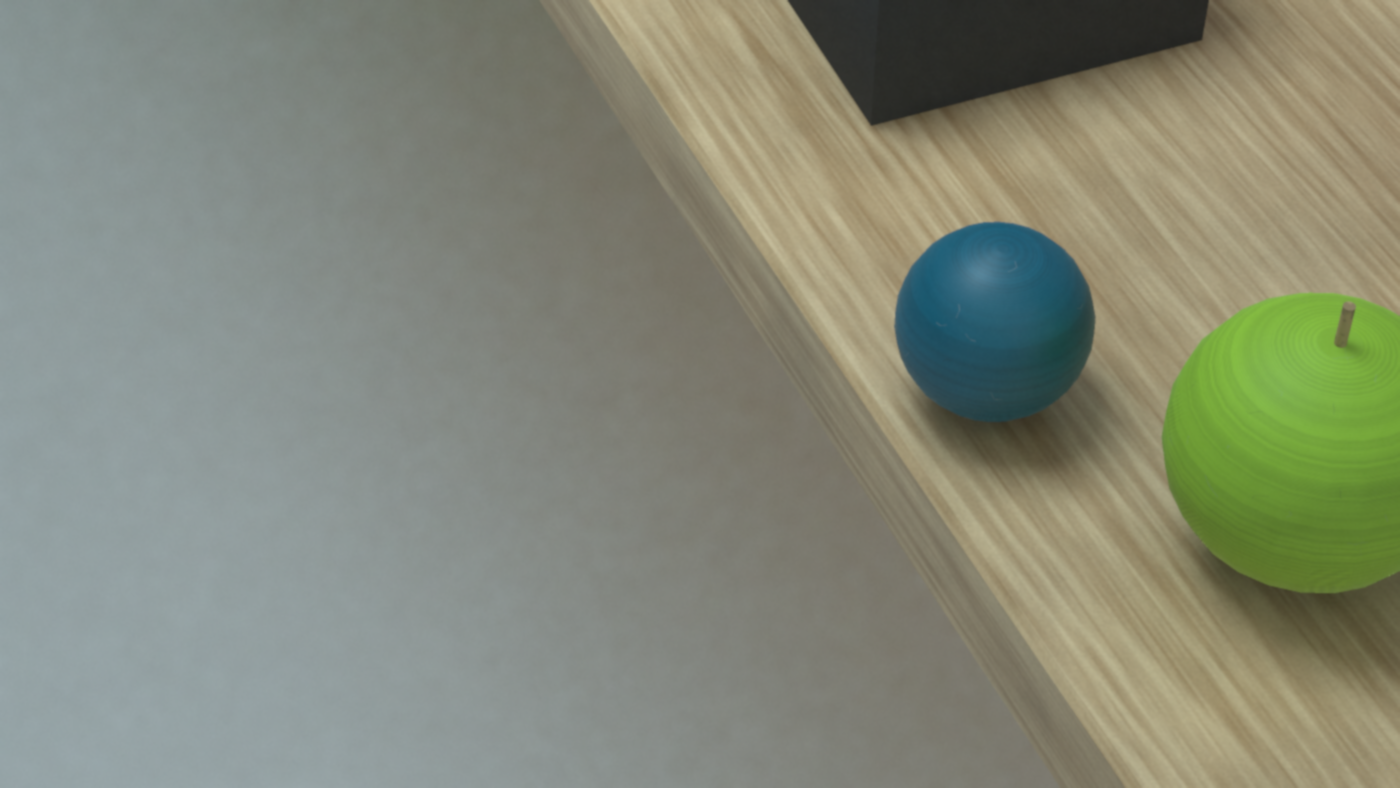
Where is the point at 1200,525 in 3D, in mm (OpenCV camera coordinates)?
(100, 26, 549)

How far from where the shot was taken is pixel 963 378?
1.881 feet

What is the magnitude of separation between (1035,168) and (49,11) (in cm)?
114.5

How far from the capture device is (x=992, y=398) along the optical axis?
22.65 inches

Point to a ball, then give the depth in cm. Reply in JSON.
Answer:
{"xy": [994, 321], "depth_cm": 56.8}

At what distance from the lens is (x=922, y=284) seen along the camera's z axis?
1.894ft

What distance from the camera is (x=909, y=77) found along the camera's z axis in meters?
0.658

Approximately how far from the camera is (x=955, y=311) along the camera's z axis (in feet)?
1.870

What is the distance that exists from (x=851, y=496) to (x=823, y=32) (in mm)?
745

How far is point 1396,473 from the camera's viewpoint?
1.729 feet

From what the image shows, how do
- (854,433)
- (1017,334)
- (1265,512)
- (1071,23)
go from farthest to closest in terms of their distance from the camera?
(1071,23)
(854,433)
(1017,334)
(1265,512)

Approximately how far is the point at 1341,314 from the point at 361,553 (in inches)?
35.65

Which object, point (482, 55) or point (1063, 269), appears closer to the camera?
point (1063, 269)

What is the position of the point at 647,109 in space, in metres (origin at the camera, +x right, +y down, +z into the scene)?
(-0.013, -0.071, 0.685)

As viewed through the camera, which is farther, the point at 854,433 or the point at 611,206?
the point at 611,206

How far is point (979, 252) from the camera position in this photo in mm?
573

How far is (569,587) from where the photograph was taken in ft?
4.481

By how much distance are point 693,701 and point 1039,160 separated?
0.695 meters
